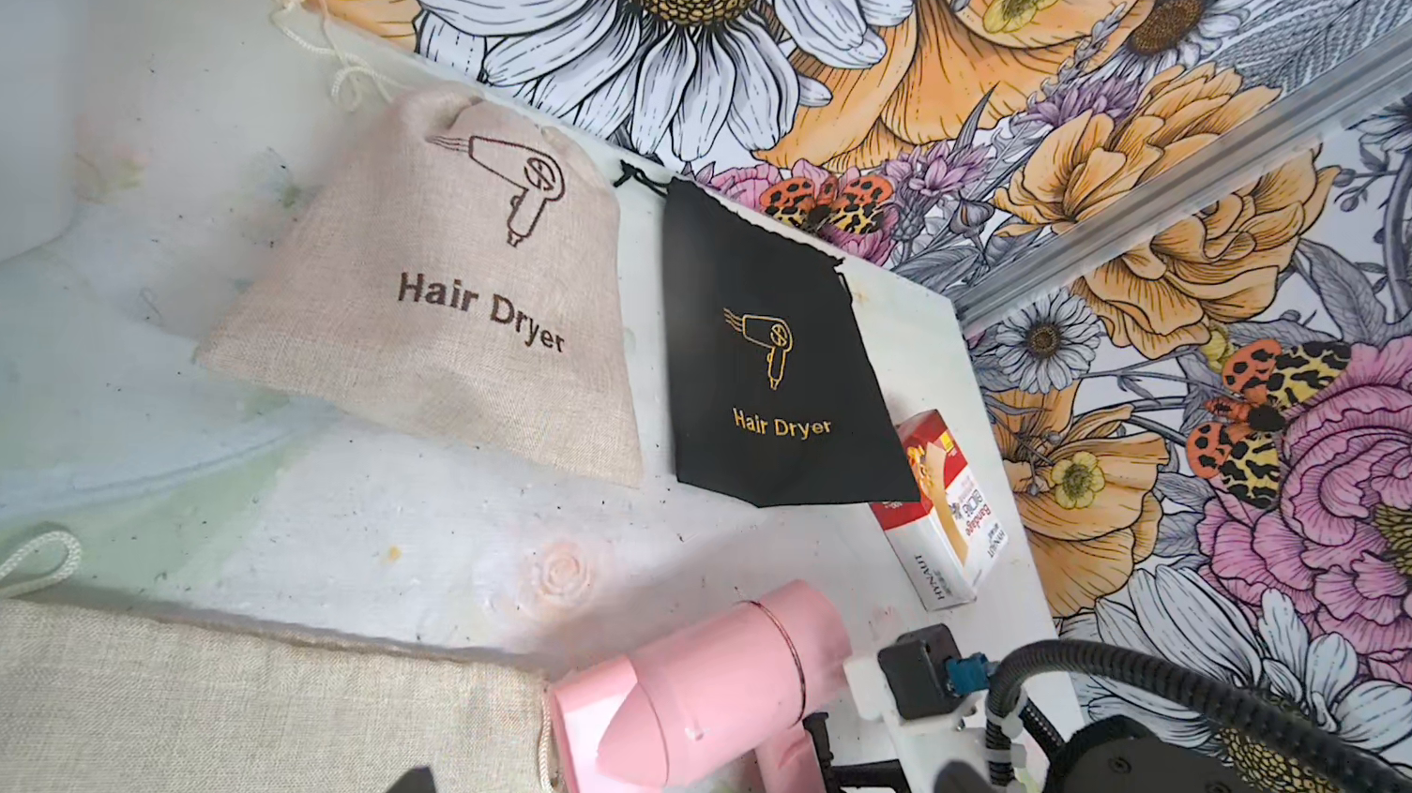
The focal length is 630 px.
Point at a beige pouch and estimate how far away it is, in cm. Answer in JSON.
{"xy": [436, 299], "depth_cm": 28.0}
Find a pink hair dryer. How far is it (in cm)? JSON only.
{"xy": [661, 713], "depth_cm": 28.4}
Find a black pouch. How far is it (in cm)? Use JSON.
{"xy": [781, 421], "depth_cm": 50.1}
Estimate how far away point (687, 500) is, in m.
0.42
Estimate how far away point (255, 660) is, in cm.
24.9
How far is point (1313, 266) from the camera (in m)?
0.61
